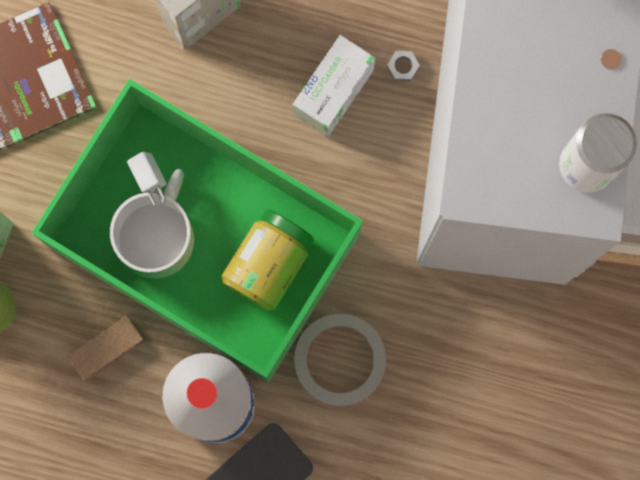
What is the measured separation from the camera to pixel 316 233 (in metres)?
2.375

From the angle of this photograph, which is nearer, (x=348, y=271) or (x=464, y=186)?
(x=464, y=186)

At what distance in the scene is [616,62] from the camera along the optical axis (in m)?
1.959

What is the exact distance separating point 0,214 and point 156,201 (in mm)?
180

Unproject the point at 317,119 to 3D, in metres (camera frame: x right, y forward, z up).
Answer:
(-0.003, 2.321, 0.134)

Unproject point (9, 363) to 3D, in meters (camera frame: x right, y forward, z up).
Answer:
(-0.352, 2.360, -0.140)

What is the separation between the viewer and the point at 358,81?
7.630ft

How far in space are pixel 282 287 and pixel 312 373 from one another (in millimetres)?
113

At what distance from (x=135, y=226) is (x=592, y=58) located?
641mm

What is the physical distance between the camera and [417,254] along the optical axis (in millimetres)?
2375

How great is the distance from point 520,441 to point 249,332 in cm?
33.1

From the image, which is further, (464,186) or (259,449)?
(259,449)

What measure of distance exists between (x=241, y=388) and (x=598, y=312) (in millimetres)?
477

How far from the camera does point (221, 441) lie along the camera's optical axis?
2289 mm

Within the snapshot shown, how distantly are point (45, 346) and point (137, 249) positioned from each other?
0.498ft

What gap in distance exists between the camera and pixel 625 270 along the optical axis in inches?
93.49

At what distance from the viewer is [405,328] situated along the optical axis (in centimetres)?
236.6

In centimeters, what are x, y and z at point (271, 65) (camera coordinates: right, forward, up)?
(-5.6, 240.1, 20.1)

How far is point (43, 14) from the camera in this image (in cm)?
239.2

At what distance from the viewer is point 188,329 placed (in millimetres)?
2245
